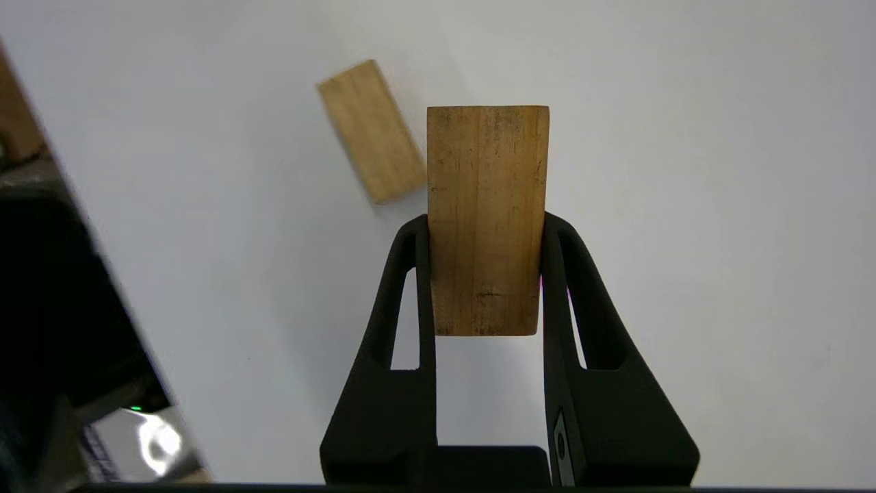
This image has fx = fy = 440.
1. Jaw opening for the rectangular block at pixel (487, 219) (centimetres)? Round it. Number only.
3
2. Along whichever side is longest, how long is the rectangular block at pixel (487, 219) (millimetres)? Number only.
66
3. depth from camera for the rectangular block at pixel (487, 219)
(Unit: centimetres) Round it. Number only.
12
